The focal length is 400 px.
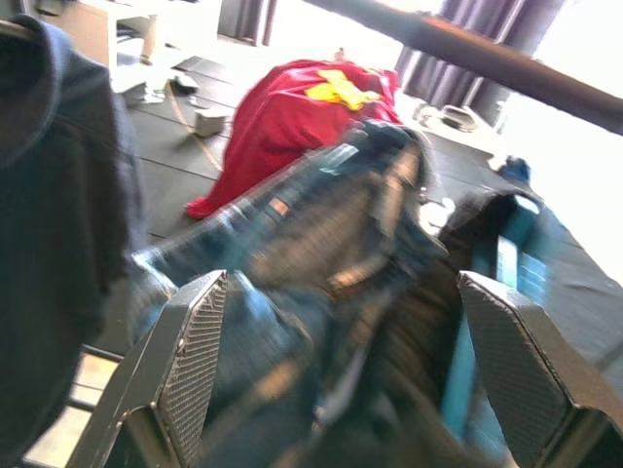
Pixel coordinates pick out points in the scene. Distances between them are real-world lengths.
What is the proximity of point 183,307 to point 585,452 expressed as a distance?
8.1 centimetres

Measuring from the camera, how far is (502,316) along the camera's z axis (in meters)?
0.086

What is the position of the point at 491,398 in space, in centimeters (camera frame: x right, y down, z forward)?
(4.1, 3.8, 8.7)

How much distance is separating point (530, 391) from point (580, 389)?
0.011 metres

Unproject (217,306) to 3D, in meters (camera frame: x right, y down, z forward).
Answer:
(-0.024, 0.020, 0.101)

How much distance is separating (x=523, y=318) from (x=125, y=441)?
3.15 inches

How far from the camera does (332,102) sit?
1096 millimetres

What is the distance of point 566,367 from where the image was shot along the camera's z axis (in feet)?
0.228

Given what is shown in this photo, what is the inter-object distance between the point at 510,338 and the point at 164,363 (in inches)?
2.79

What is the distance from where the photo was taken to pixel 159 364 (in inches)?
2.84

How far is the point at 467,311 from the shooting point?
10.3cm

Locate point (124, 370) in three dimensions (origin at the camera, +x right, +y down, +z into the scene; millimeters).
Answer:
(-35, 27, 74)

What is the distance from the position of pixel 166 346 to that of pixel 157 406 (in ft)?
0.043

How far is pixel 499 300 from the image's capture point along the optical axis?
0.087 m

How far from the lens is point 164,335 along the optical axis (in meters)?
0.078

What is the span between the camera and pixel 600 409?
0.207ft

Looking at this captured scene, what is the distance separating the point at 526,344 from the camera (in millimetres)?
78
